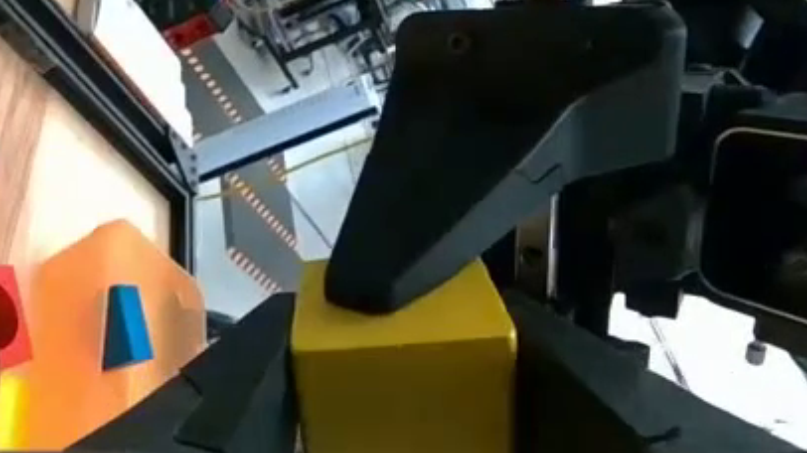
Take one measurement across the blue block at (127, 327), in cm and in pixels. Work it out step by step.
True size ~ 6.1 cm
Edge pixels: (127, 285), (127, 364)
Size in the image = 364 - 285 = 79 px
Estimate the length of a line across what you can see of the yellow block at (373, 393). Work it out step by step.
True size ~ 2.9 cm
Edge pixels: (299, 394), (512, 392)
Size in the image = sqrt((512 - 299)**2 + (394 - 392)**2) = 213 px
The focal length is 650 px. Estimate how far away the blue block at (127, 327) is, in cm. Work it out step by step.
Depth = focal length * true size / size in the image = 650 * 6.1 / 79 = 50.2 cm
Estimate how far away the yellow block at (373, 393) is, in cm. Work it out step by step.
Depth = focal length * true size / size in the image = 650 * 2.9 / 213 = 8.8 cm
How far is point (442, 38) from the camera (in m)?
0.135
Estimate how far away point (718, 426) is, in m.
0.062
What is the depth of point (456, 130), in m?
0.126
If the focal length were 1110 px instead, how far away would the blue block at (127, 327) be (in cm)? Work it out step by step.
Depth = focal length * true size / size in the image = 1110 * 6.1 / 79 = 85.7 cm
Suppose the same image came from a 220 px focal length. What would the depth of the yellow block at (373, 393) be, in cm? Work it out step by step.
Depth = focal length * true size / size in the image = 220 * 2.9 / 213 = 3.0 cm
